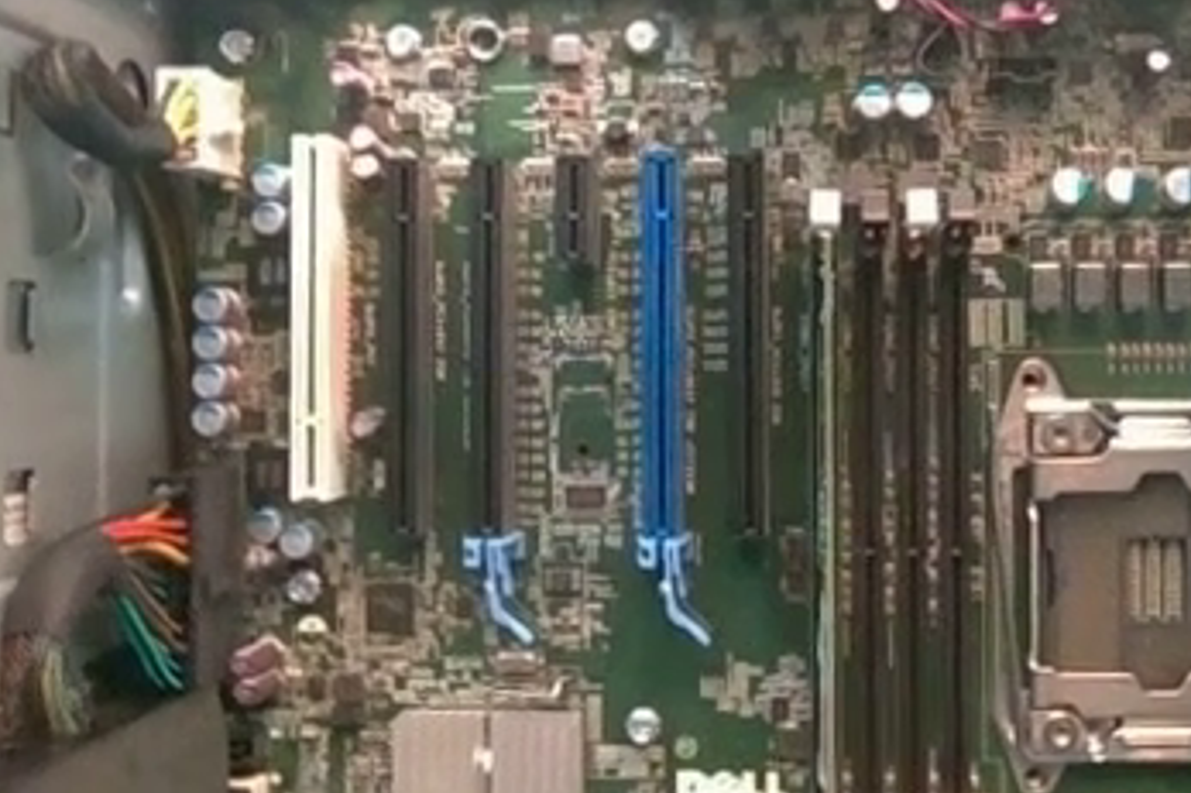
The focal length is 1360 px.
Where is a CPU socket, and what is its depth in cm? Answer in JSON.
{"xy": [1161, 623], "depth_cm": 31.8}
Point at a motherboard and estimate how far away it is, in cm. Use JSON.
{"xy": [798, 410], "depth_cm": 32.5}
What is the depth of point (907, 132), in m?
0.326
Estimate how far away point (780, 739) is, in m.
0.323
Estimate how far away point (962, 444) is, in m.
0.321
